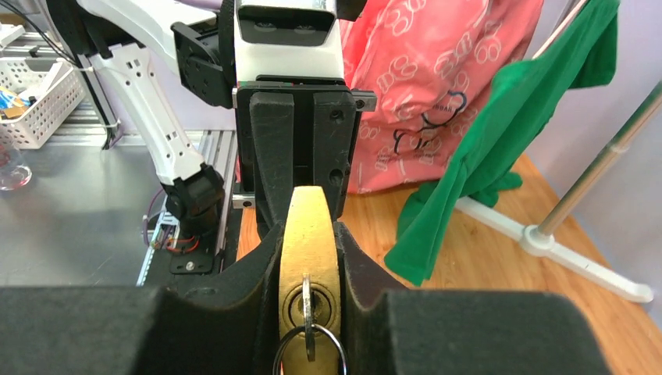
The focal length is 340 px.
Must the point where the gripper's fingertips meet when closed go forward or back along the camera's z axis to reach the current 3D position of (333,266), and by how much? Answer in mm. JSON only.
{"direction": "back", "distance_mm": 50}

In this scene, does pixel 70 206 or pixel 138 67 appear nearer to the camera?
pixel 138 67

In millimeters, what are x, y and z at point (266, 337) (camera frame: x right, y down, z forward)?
(-17, 41, 90)

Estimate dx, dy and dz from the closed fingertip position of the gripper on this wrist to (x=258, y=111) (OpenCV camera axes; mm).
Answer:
(-27, -55, 11)

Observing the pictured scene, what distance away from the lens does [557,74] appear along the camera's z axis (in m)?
0.449

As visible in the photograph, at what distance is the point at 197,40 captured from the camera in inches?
10.81

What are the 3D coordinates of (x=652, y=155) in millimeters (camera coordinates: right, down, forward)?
(557, -52, 572)

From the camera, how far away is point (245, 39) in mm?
160

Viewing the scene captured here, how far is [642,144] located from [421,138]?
1.246ft

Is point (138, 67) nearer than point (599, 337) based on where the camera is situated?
No

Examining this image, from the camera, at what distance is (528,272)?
1.976ft

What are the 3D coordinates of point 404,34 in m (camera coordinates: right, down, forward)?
(0.107, -0.209, 0.464)

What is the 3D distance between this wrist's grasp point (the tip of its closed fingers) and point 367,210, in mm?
544

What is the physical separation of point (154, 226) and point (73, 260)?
133 mm

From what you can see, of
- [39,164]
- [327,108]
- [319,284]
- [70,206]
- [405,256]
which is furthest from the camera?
[39,164]

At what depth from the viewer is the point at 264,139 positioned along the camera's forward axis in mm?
166

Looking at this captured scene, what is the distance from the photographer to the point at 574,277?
23.59 inches

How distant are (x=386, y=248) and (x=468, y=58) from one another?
1.141 ft

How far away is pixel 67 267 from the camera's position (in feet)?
1.828

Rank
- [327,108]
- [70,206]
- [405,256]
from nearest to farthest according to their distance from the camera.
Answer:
[327,108]
[405,256]
[70,206]

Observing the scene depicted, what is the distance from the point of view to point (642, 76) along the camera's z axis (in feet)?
1.937

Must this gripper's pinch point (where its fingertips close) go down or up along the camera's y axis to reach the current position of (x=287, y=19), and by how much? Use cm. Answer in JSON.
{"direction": "up", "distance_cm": 8.9}

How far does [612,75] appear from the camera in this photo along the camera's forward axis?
53.5 centimetres

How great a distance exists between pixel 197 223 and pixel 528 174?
73.6cm

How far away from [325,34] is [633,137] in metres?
0.500

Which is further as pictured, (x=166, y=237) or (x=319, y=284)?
(x=166, y=237)
